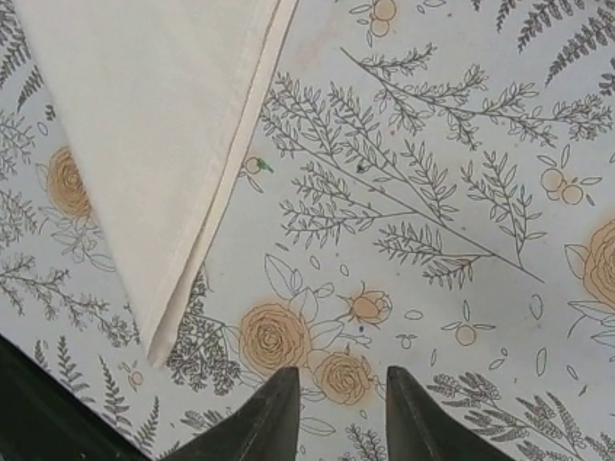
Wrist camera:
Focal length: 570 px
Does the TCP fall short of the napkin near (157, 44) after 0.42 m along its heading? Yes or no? No
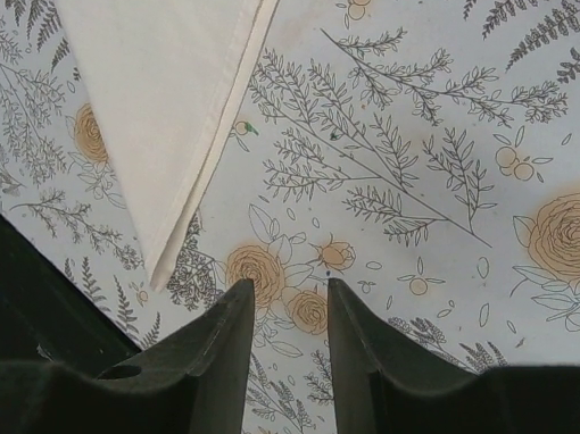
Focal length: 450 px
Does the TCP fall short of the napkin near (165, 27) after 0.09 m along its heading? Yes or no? Yes
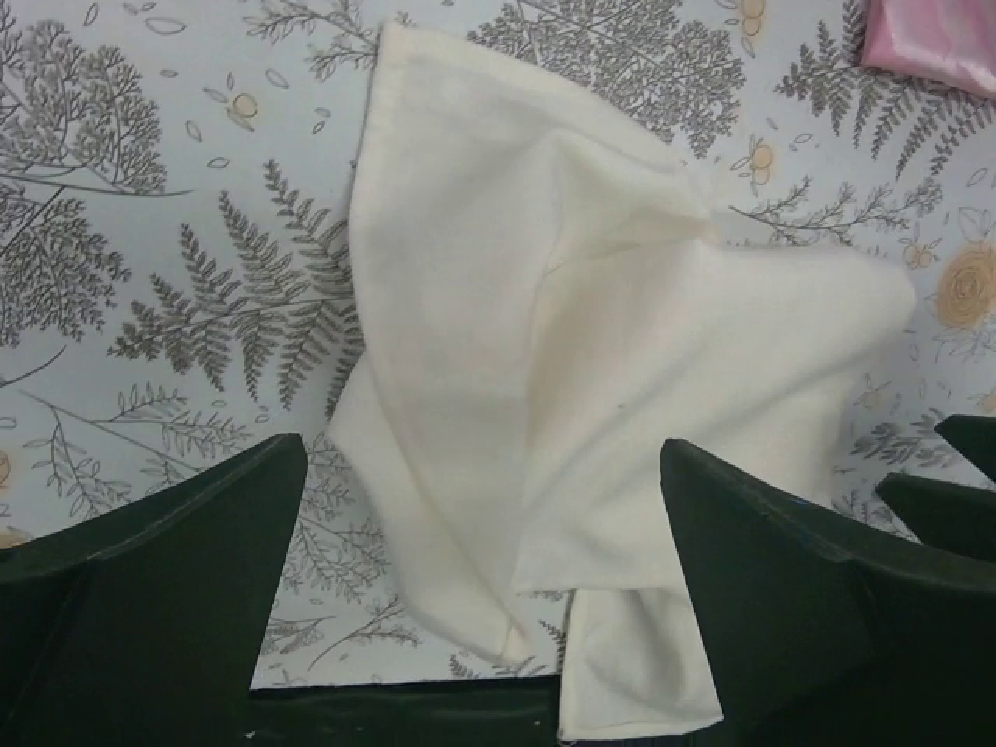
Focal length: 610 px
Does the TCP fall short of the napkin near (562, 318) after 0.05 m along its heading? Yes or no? Yes
